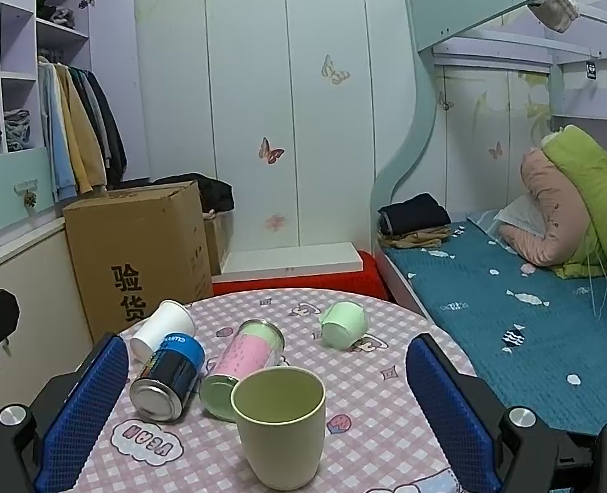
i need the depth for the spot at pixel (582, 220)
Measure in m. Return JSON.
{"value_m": 1.22}

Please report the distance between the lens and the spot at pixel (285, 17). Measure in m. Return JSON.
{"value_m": 1.66}

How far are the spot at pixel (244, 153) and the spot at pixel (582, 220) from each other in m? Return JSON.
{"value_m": 1.56}

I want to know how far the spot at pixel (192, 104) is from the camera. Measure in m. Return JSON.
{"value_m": 1.76}

